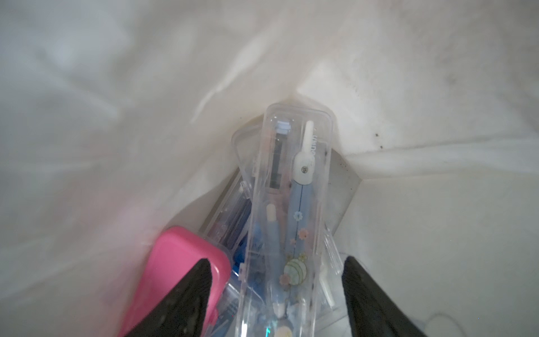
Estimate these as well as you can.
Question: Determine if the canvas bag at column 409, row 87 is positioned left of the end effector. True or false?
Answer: False

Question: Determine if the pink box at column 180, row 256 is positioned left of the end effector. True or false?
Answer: True

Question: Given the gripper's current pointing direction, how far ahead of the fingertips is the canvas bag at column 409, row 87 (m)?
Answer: 0.008 m

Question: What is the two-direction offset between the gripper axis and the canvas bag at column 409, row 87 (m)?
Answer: Right by 0.047 m, up by 0.080 m

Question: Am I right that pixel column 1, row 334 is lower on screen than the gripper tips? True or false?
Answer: True

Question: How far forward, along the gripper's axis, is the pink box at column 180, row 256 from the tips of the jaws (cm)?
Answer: 1.3 cm

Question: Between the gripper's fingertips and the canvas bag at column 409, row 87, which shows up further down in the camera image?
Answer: The gripper's fingertips

